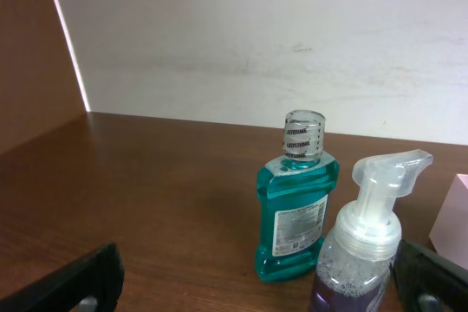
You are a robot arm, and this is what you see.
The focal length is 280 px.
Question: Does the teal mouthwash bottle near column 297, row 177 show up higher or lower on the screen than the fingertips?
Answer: higher

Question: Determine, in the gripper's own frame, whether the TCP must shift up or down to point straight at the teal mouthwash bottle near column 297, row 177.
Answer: down

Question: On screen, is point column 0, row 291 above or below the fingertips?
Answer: below

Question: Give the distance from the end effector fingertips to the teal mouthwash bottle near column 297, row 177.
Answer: 135 mm

